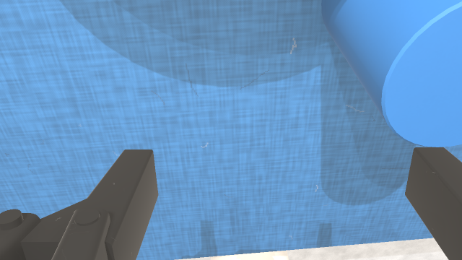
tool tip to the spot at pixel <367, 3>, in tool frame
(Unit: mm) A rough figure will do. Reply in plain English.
The end effector reaches the spot at pixel <367, 3> with its fingertips after moving 32 mm to the right, 39 mm up and 50 mm forward.
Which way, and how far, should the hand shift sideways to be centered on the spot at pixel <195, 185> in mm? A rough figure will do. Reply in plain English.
Taken left-right from the claw, the spot at pixel <195, 185> is located 39 mm to the left.
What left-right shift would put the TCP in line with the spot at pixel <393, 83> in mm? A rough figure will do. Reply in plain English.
For the fingers to line up with the spot at pixel <393, 83>, the hand should shift 35 mm to the right.
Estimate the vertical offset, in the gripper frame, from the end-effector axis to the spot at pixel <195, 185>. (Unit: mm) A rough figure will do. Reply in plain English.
In the gripper's frame, the spot at pixel <195, 185>'s up/down displacement from the approach line is 79 mm down.
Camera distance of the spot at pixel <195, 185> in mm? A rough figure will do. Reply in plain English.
The spot at pixel <195, 185> lies at roughly 245 mm from the camera.
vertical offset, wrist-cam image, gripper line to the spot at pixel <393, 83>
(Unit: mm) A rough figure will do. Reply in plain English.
In the wrist view, the vertical jog that puts the tool tip in line with the spot at pixel <393, 83> is 19 mm up.
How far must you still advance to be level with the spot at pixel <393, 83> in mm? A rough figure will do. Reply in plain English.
Along the gripper's pointing direction, the spot at pixel <393, 83> lies ahead of the fingertips by 22 mm.
